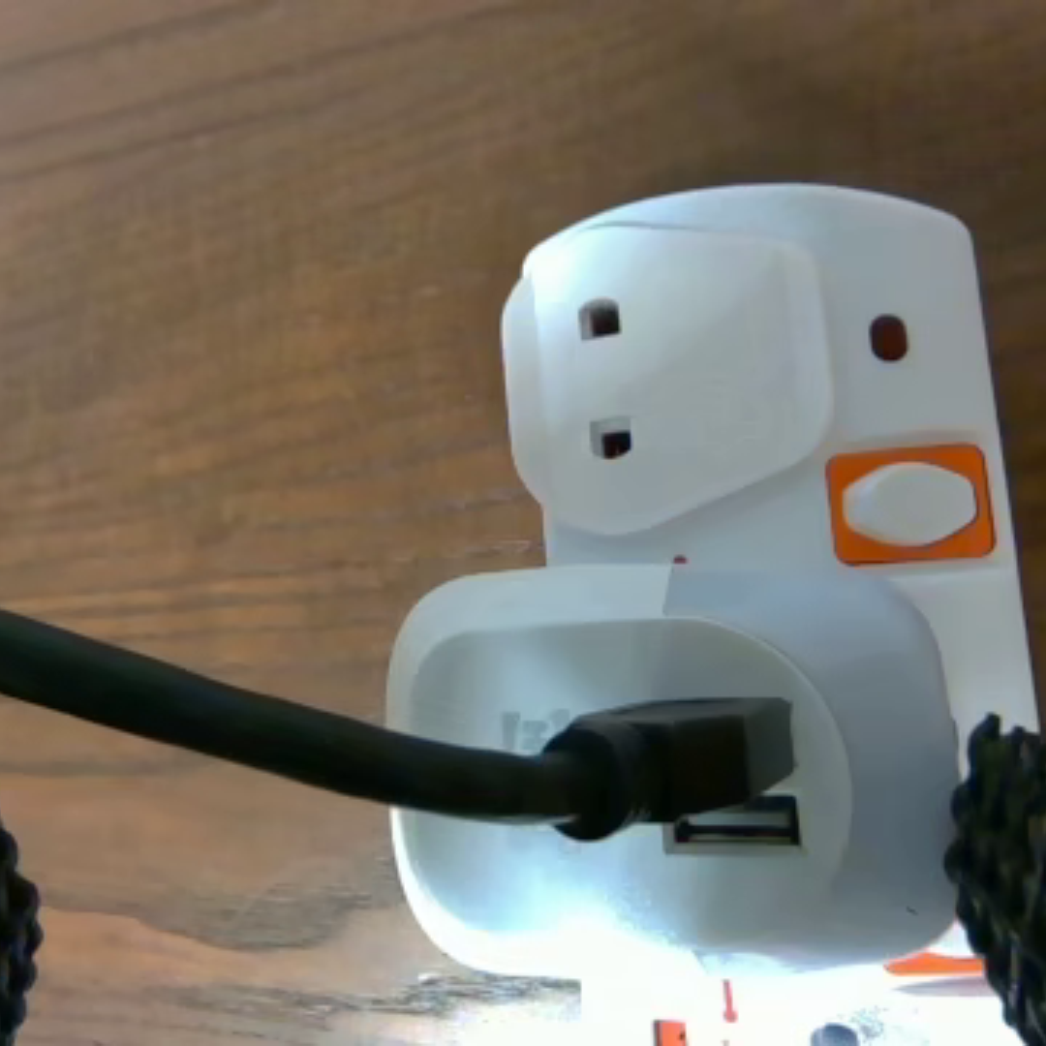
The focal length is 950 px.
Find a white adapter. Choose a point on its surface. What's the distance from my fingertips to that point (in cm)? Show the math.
Where the fingertips would meet: pixel (454, 865), depth ~ 9.5 cm
White adapter: pixel (751, 390), depth ~ 13.4 cm
Ahead = object depth - fingertip depth = 13.4 - 9.5 = 3.9 cm
Right of the fingertips ~ 4.2 cm
Down from the fingertips ~ -5.3 cm
Total distance = sqrt(ahead**2 + right**2 + down**2) = sqrt(3.9**2 + 4.2**2 + (-5.3)**2) = 7.8 cm
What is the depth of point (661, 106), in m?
0.172
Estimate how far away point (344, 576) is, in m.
0.191
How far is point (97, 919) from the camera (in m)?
0.210
